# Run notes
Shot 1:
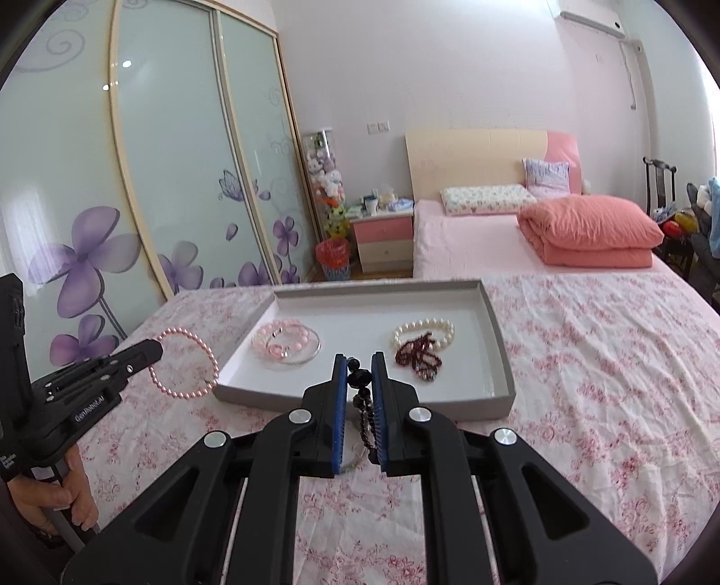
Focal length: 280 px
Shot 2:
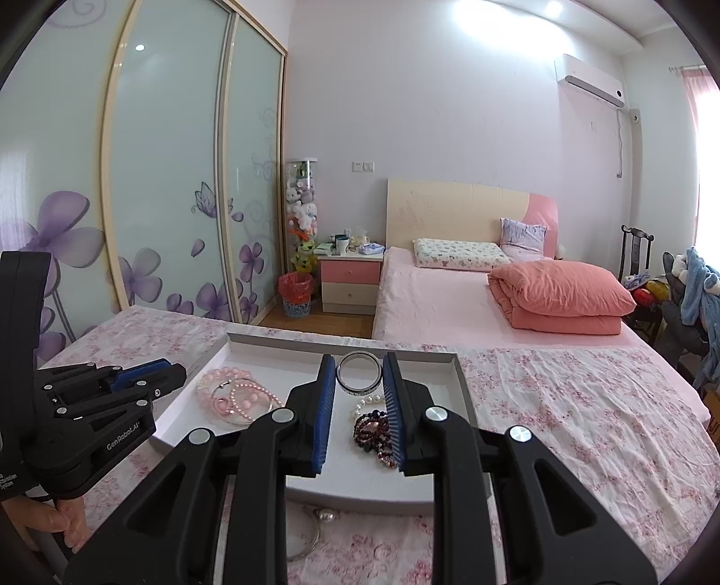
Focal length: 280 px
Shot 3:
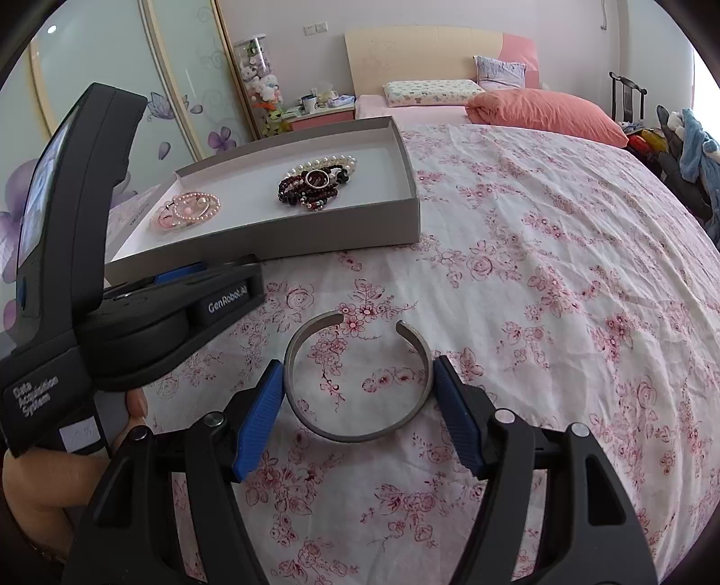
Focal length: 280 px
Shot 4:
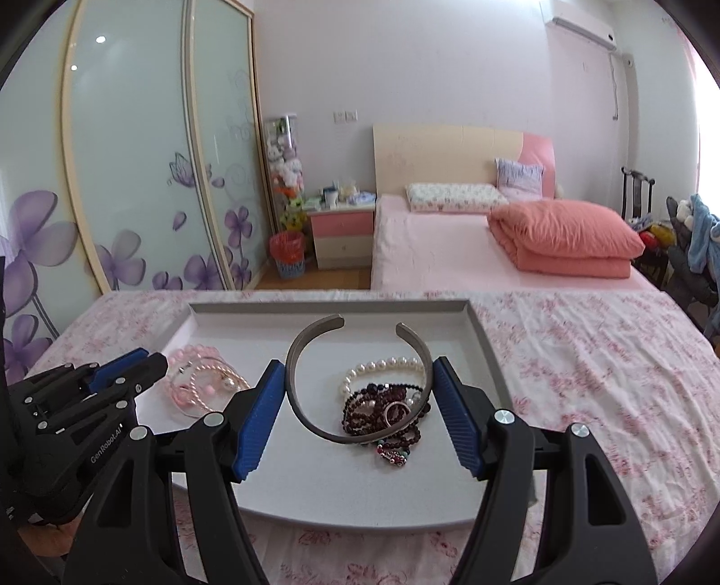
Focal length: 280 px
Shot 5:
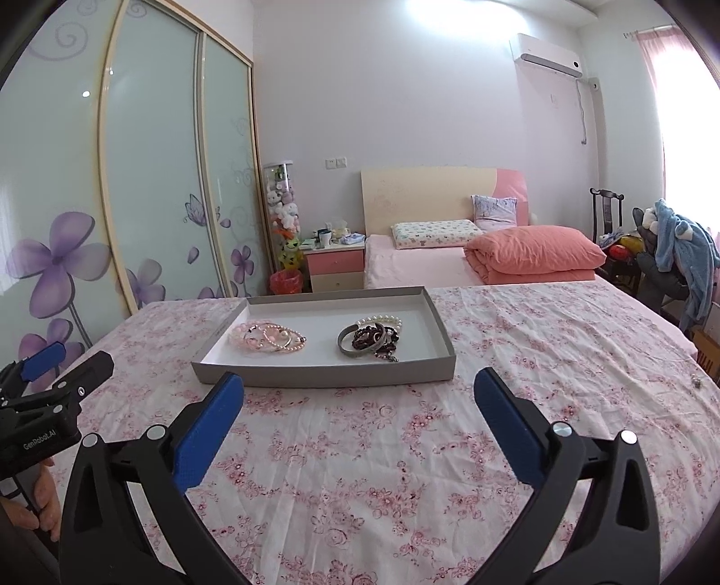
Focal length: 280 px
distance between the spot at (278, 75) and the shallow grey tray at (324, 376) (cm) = 264.5
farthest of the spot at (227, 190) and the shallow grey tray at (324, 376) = spot at (227, 190)
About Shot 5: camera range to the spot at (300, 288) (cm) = 215.1
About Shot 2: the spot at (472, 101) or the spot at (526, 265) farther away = spot at (472, 101)
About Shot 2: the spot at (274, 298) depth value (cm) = 222.8
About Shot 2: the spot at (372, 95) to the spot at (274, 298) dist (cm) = 186.9
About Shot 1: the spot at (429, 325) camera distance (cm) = 34.6
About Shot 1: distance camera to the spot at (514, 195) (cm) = 159.6
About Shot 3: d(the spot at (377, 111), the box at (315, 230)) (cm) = 158.0
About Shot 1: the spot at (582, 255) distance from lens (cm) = 88.6
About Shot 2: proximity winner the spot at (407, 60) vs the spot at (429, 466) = spot at (429, 466)
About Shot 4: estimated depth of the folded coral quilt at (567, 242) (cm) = 83.9
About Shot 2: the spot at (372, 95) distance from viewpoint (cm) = 182.9
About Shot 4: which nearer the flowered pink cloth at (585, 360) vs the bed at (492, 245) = flowered pink cloth
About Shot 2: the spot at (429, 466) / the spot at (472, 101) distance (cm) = 247.9
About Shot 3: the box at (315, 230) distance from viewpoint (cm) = 17.0
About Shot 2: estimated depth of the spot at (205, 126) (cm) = 112.9
